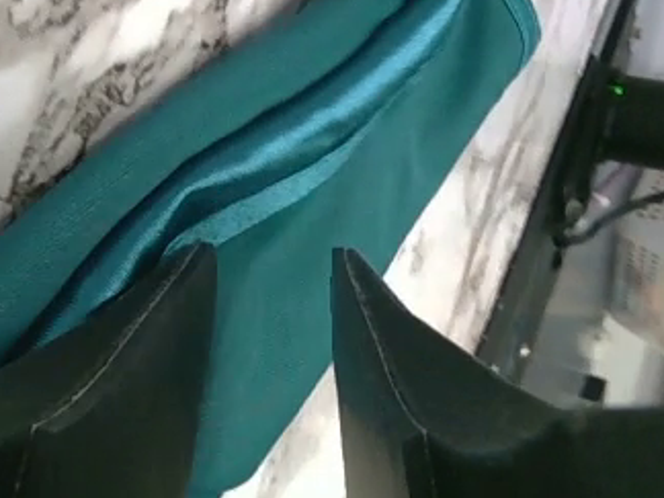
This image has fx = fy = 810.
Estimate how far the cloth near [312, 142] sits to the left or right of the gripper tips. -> Right 0.012 m.
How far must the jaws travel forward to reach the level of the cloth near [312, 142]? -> 0.031 m.
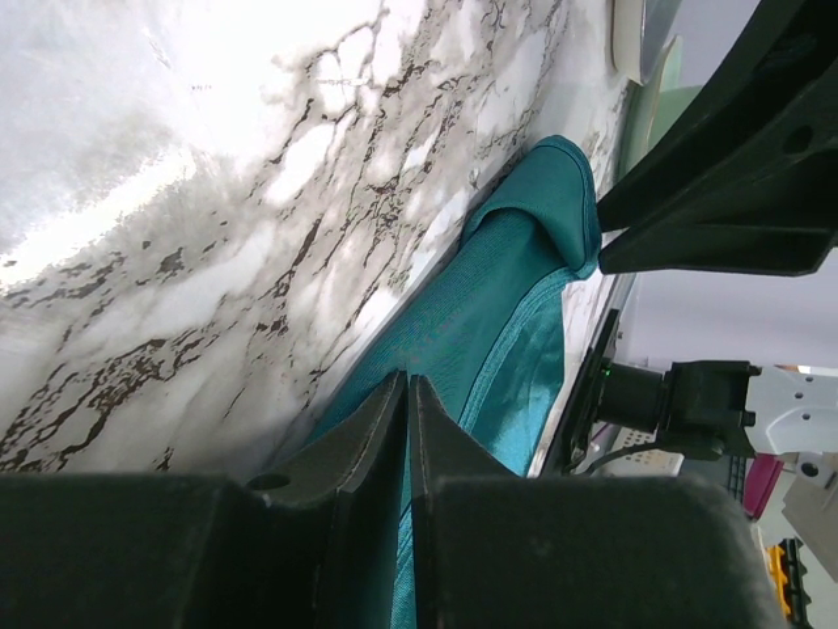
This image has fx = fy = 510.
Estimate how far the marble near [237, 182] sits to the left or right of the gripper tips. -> Left 0.026 m.
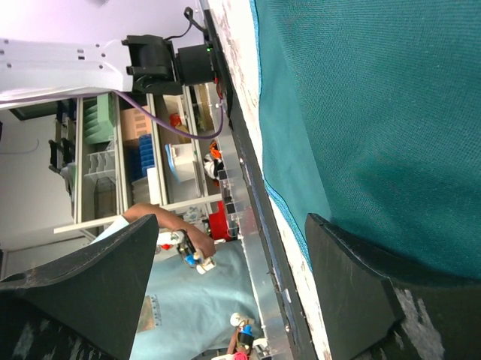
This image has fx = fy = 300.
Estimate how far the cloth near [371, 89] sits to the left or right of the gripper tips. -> Right 0.047 m.
